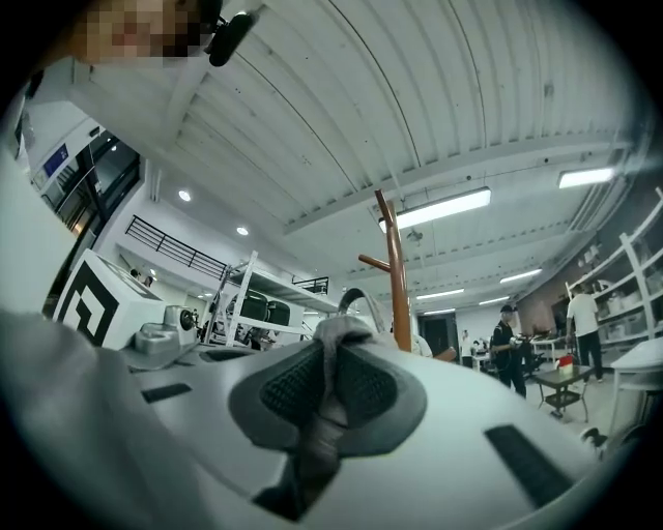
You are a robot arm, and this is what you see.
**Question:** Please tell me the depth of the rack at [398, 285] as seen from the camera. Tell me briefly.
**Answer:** Depth: 0.28 m.

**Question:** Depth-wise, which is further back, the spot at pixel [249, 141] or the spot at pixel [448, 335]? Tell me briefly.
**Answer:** The spot at pixel [448, 335] is the more distant one.

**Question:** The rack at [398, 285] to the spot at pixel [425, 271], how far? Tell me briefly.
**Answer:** Around 3.37 m.

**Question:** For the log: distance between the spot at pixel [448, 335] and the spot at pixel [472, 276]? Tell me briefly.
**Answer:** Around 2.82 m.

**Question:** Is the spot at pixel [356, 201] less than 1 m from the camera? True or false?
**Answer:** False

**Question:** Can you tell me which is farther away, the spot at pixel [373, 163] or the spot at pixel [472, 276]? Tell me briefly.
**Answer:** The spot at pixel [472, 276] sits farther back.

